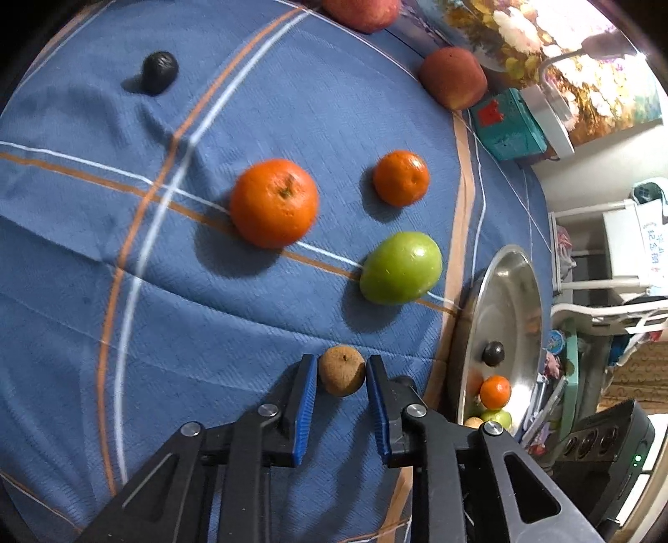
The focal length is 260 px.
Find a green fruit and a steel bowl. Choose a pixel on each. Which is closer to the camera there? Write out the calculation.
Green fruit: pixel (404, 266), depth ≈ 12.7 cm
Steel bowl: pixel (502, 310), depth ≈ 25.2 cm
Compare the depths: 12.7 < 25.2
Answer: green fruit
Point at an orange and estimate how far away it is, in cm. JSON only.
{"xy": [274, 196], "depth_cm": 9.1}
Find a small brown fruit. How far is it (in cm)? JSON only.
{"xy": [342, 372], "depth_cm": 11.9}
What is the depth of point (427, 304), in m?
0.177
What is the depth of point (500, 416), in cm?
20.4
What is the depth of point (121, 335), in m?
0.081
